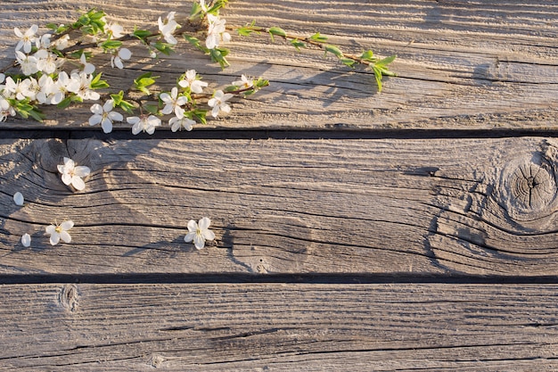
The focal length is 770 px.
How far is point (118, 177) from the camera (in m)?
0.584
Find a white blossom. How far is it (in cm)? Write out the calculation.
Location: (104, 116)
Opposite edges: (91, 111), (122, 119)
Size in pixels = sqrt((122 - 91)^2 + (119 - 111)^2) = 32 px
Physical size ≈ 2.4 cm
Depth = focal length * physical size / size in pixels = 770 * 2.4 / 32 = 57.8 cm
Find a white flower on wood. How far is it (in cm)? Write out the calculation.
Location: (73, 174)
Opposite edges: (63, 163), (85, 185)
Size in pixels = sqrt((85 - 63)^2 + (185 - 163)^2) = 31 px
Physical size ≈ 2.2 cm
Depth = focal length * physical size / size in pixels = 770 * 2.2 / 31 = 54.6 cm
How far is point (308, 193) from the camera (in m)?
0.586
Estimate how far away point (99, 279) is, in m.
0.585
